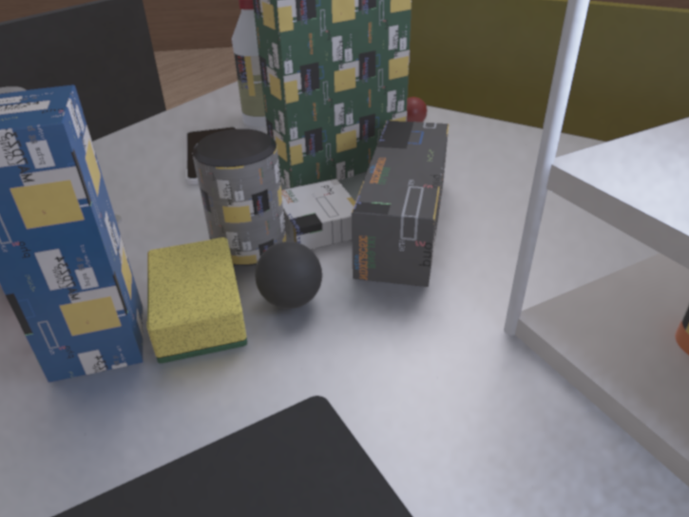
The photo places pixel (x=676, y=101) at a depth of 80.5 centimetres.
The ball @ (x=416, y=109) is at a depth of 76.4 centimetres.
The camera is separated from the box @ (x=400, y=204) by 47.6 centimetres.
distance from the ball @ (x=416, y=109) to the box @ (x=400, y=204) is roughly 33.2 centimetres
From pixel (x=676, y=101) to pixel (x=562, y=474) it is 67.2 centimetres.
